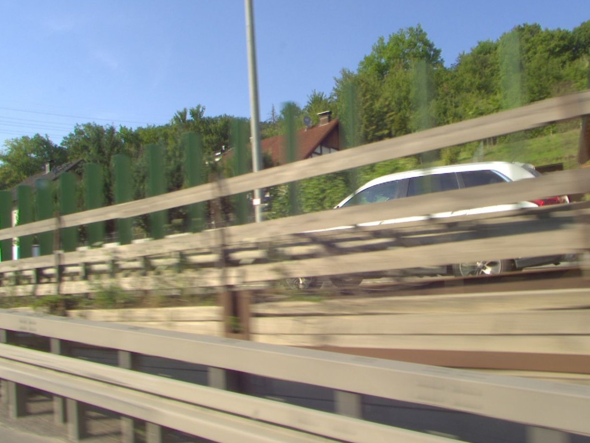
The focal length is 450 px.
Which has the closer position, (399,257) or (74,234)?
(399,257)

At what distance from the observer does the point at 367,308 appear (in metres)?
3.22

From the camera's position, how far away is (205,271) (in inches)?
204

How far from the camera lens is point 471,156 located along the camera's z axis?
41015 mm

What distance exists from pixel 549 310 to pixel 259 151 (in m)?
12.5

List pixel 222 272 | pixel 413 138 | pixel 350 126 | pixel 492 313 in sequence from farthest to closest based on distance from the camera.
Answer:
1. pixel 222 272
2. pixel 350 126
3. pixel 413 138
4. pixel 492 313

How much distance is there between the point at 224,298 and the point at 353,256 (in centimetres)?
118

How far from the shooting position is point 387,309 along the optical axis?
313 cm

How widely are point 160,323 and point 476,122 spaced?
3317 mm

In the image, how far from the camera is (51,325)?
13.4 feet

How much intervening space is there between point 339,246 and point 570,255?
185 centimetres

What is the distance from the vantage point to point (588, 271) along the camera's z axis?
2.71 metres

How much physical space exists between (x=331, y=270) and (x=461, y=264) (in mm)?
1038

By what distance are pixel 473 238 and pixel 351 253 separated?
1.06 meters

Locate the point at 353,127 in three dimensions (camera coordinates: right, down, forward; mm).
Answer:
(506, -771, 3913)

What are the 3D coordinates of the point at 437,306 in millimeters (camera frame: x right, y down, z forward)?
(953, 547, 2954)

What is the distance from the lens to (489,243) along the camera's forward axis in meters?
3.29

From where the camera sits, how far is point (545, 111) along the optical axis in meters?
2.85

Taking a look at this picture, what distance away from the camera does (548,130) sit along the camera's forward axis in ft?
9.83

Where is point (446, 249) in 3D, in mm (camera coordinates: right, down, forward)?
(1063, 184, 3127)

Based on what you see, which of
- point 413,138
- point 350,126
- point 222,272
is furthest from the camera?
point 222,272

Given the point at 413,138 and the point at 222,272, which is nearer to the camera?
the point at 413,138

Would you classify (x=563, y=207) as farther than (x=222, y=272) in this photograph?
No
